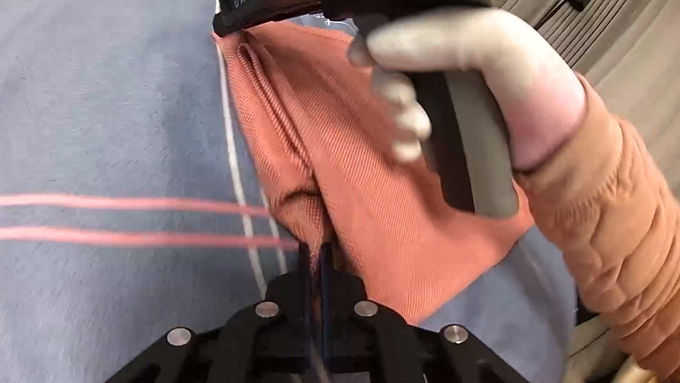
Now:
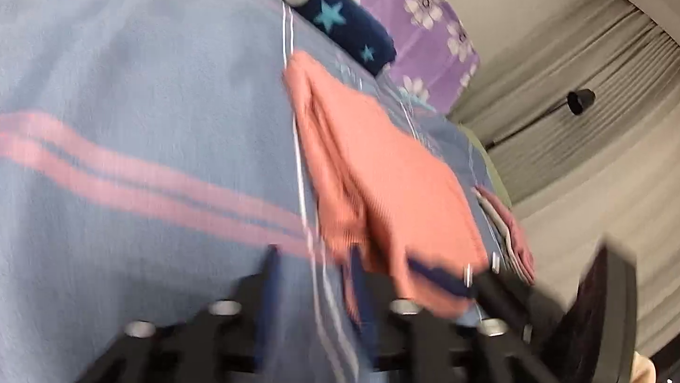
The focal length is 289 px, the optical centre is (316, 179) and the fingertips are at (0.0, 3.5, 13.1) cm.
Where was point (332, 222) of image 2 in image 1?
[277, 196]
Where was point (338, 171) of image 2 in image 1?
[278, 125]
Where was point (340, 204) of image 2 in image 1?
[284, 167]
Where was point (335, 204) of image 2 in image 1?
[277, 169]
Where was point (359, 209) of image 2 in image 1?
[306, 164]
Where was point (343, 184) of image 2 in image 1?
[286, 139]
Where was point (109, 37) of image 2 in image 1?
[2, 81]
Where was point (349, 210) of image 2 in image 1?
[296, 168]
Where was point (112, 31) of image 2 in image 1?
[5, 73]
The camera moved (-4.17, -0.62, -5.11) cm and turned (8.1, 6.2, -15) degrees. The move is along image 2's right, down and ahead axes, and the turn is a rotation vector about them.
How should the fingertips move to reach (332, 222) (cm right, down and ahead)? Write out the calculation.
Match in image 1: (277, 196)
Lens distortion: small
With the camera's turn undone = (277, 196) rotated by (-8.1, -6.2, 15) degrees = (235, 223)
Parallax in x = 235 - 332 = -97 px
Pixels from centre = 235 - 316 = -81 px
Depth = (focal length * move right - pixels from centre * move ahead) / parallax = (289 * (-4.17) - (-81) * (-5.11)) / (-97) = (-1205.13 - 413.91) / (-97) = -1619.04 / (-97) = 16.7 cm
Right of the camera = (x - centre x) * depth / focal length = (332 - 316) * 16.7 / 289 = 0.9 cm
Down from the camera = (y - centre y) * depth / focal length = (222 - 179) * 16.7 / 289 = 2.5 cm
From the fingertips = (right, down, depth) - fingertips = (0.9, 2.5, 16.7) - (0.0, 3.5, 13.1) = (0.9, -1.0, 3.6) cm
Is that point where the fingertips would close? no
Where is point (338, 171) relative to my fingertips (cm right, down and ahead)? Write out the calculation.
Match in image 1: (278, 125)
Lens distortion: small
With the camera's turn undone = (278, 125) rotated by (-8.1, -6.2, 15) degrees = (257, 153)
Parallax in x = 257 - 338 = -81 px
Pixels from centre = 257 - 316 = -59 px
Depth = (focal length * move right - pixels from centre * move ahead) / parallax = (289 * (-4.17) - (-59) * (-5.11)) / (-81) = (-1205.13 - 301.49) / (-81) = -1506.62 / (-81) = 18.6 cm
Right of the camera = (x - centre x) * depth / focal length = (338 - 316) * 18.6 / 289 = 1.4 cm
Down from the camera = (y - centre y) * depth / focal length = (171 - 179) * 18.6 / 289 = -0.5 cm
From the fingertips = (right, down, depth) - fingertips = (1.4, -0.5, 18.6) - (0.0, 3.5, 13.1) = (1.4, -4.0, 5.5) cm
Is that point where the fingertips would close? no
